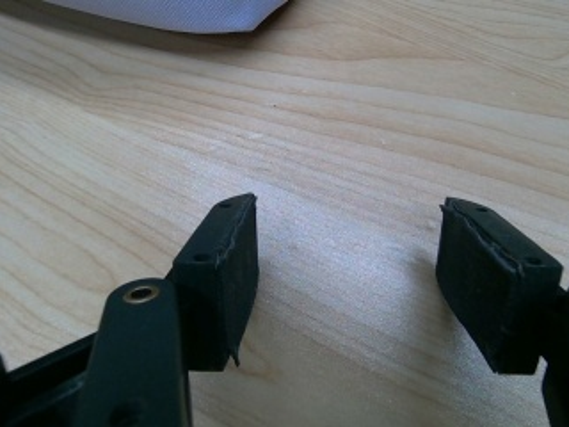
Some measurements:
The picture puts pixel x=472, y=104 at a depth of 5.3 inches.
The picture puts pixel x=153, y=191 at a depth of 4.9 inches.
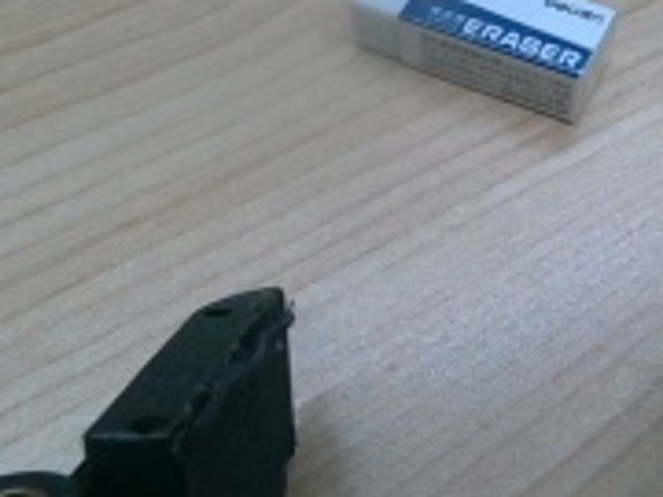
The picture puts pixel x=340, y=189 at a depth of 5.2 inches.
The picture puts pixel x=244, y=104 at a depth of 5.7 inches.
